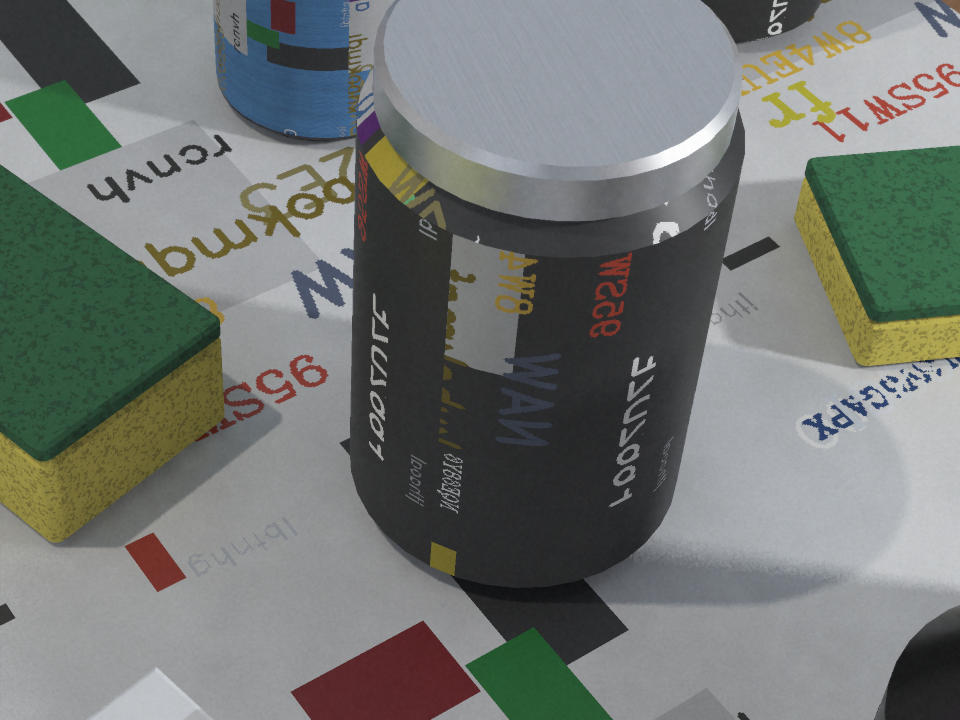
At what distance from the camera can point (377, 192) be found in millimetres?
424

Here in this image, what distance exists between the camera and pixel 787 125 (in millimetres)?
627

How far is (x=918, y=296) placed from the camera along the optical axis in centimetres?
54.2

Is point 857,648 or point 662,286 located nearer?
point 662,286

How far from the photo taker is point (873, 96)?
0.640 metres

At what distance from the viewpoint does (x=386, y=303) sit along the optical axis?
442 mm

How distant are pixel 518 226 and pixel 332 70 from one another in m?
0.192

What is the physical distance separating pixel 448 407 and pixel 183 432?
9.6cm

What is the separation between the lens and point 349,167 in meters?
0.601

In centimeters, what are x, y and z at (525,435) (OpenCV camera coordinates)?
(1.0, 1.7, 44.8)

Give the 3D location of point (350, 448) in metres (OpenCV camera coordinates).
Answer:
(-0.033, 0.023, 0.511)

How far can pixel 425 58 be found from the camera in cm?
41.7

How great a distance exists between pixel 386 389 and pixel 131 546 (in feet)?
0.280

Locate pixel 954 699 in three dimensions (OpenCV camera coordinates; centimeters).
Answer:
(8.2, 5.9, 34.5)

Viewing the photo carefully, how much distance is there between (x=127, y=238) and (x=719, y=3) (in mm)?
205

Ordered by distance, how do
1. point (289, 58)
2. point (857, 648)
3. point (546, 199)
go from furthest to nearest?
point (289, 58)
point (857, 648)
point (546, 199)

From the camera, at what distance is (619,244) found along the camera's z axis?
40.9 cm

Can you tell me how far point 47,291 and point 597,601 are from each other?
159mm

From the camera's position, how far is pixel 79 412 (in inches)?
18.80

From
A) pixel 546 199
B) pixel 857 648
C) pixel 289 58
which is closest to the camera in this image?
pixel 546 199

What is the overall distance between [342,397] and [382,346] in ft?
0.282

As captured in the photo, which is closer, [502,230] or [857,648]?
[502,230]
